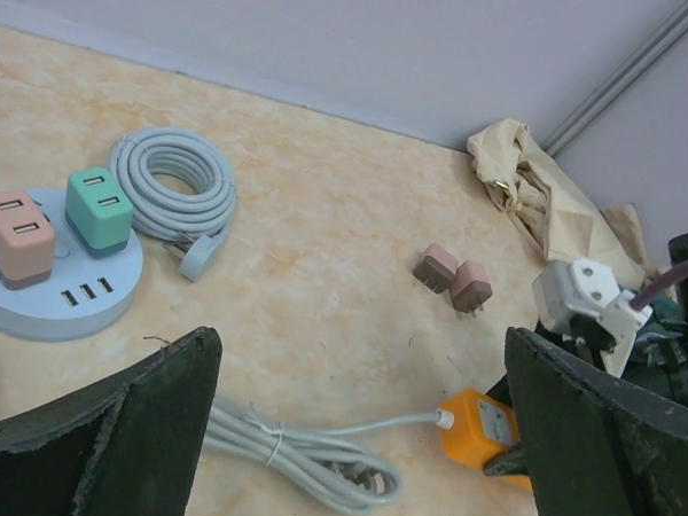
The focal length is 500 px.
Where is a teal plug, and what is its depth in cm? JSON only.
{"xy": [98, 203], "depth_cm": 30.5}
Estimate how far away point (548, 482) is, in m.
0.11
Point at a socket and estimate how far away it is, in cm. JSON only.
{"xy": [64, 309], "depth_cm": 30.9}
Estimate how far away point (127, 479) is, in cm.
9.0
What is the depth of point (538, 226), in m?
0.75
